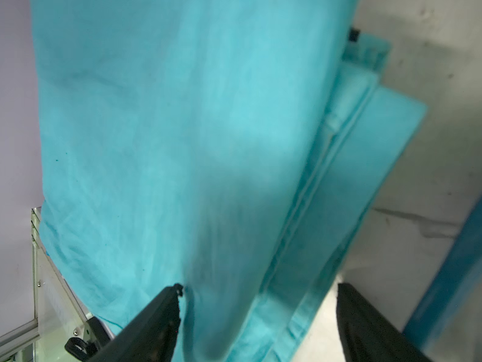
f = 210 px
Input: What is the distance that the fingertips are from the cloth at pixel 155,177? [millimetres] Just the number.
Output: 76
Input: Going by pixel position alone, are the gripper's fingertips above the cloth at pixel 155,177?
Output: no
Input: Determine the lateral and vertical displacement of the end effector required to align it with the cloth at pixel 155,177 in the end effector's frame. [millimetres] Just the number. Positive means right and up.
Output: [-53, 41]
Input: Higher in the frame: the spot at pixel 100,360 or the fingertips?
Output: the fingertips
